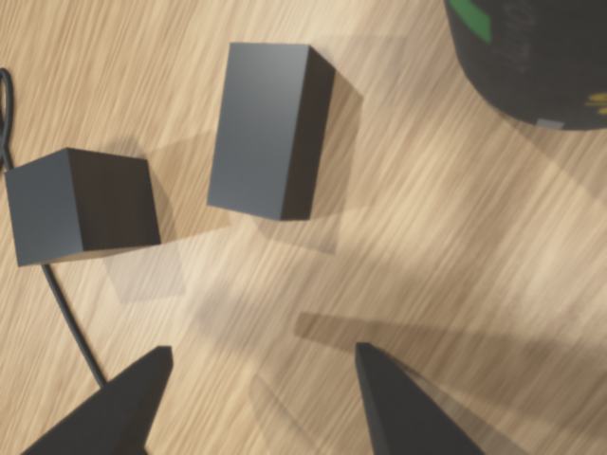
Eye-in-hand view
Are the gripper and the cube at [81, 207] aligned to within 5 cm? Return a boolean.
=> false
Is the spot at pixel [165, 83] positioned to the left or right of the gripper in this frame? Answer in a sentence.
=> The spot at pixel [165, 83] lies to the gripper's left.
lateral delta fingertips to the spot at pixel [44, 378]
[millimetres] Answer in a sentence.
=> Measured left/right from the fingertips, the spot at pixel [44, 378] sits 127 mm left.
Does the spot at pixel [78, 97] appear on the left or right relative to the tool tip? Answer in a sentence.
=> Relative to the gripper, the spot at pixel [78, 97] is on the left.
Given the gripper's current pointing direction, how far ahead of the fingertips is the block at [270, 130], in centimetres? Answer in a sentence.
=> Moving straight along its axis, the tool tip reaches the level of the block at [270, 130] after 1.5 cm.
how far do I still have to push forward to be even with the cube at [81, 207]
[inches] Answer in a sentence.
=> The forward distance from the fingertips along the approach axis to the cube at [81, 207] is 1.1 in.
